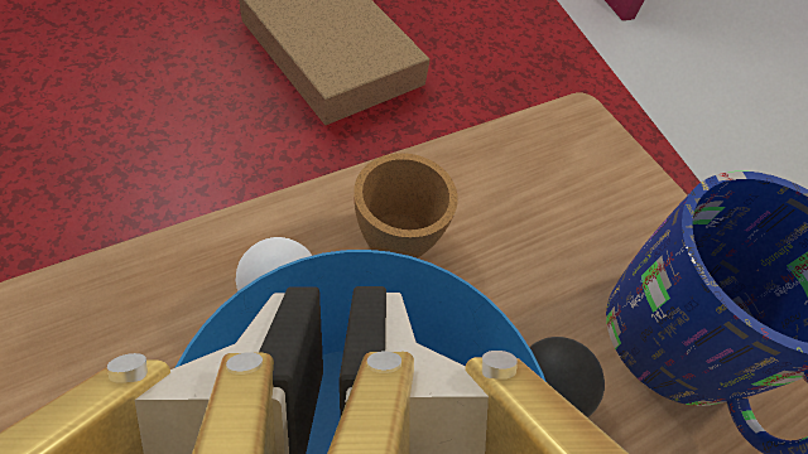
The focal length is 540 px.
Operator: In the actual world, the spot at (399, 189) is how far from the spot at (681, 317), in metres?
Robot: 0.166
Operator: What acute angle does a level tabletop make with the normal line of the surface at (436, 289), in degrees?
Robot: 10
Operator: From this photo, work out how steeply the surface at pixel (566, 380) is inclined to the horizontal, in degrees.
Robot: 23
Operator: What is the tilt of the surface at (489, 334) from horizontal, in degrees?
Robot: 80
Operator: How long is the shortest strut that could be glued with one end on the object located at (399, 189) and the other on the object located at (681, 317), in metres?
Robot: 0.100
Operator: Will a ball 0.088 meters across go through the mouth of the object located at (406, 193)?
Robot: no
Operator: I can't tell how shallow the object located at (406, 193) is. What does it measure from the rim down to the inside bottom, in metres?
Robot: 0.043
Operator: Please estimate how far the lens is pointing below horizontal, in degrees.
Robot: 56
